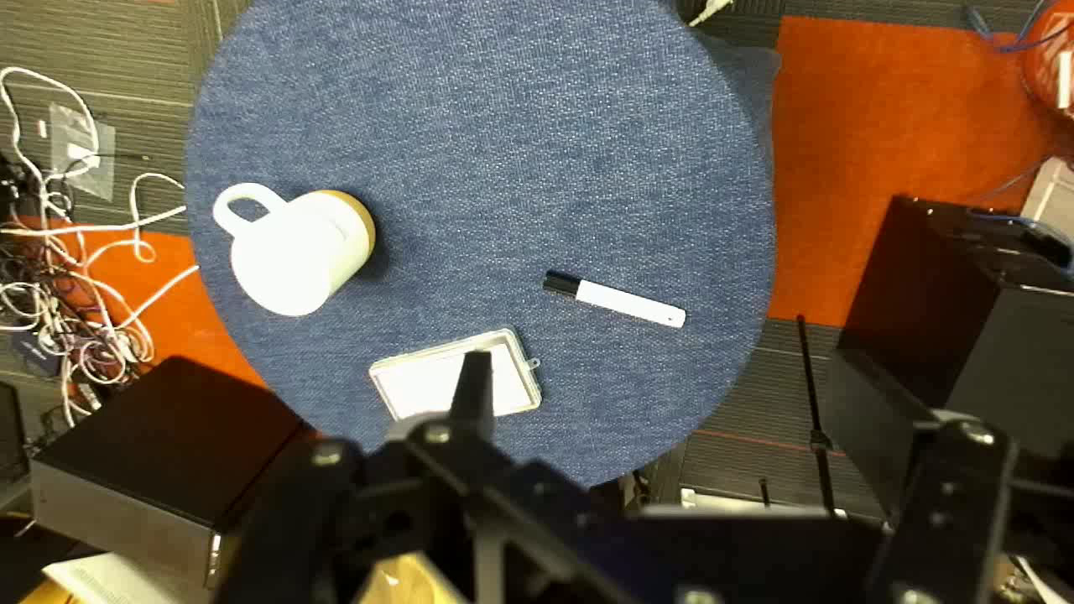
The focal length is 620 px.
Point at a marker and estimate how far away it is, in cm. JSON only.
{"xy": [583, 290], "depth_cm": 60.5}
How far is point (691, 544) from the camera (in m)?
0.09
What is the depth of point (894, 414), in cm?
12.8
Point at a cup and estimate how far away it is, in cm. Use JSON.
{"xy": [299, 248], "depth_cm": 50.8}
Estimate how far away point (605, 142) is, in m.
0.54
